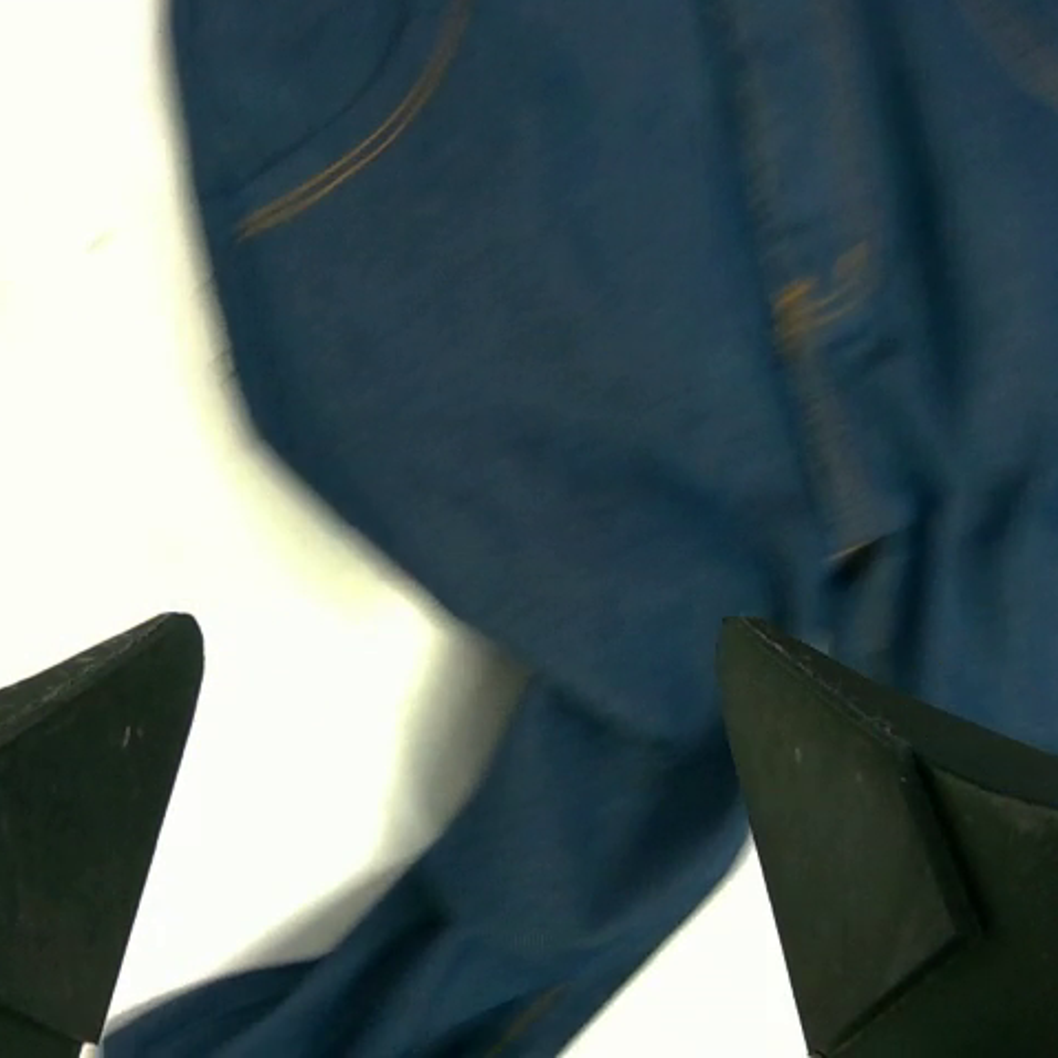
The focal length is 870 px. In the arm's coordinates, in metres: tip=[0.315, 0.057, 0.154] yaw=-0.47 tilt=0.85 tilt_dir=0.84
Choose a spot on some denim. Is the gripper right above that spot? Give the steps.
Denim: at (659, 374)
Where the gripper would land: (346, 556)
Offset right in the picture ≈ 0.107 m
Offset up in the picture ≈ 0.062 m
Picture right, in the arm's axes = (cos(yaw), sin(yaw)) = (cos(-0.47), sin(-0.47)) = (0.892, -0.453)
Picture up, in the arm's axes = (-sin(yaw), cos(yaw)) = (0.453, 0.892)
Move = offset right × picture right + offset up × picture up = 0.107 × (0.892, -0.453) + 0.062 × (0.453, 0.892) = (0.124, 0.007) m
Goal = tip + move = (0.315, 0.057) + (0.124, 0.007) = (0.439, 0.064) m
Distance to move = √(0.124² + 0.007²) = 0.124 m
Lined up (within 0.02 m)? 0.124 ≥ 0.02, so no
